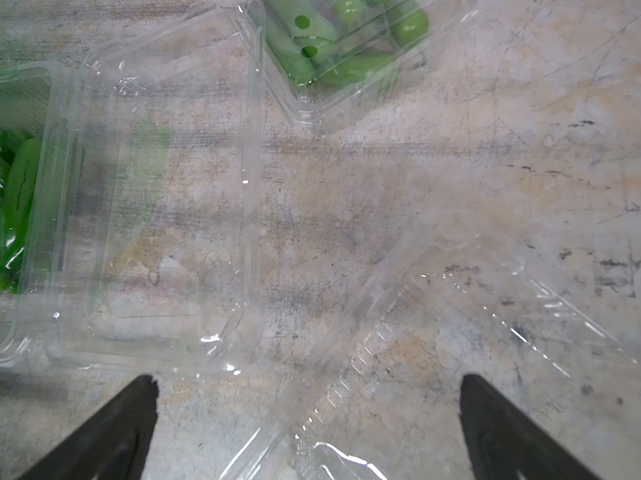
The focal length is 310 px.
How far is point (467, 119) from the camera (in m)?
0.212
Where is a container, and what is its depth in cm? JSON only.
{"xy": [152, 289], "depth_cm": 21.7}
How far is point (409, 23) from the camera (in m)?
0.196
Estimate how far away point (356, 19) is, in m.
0.196
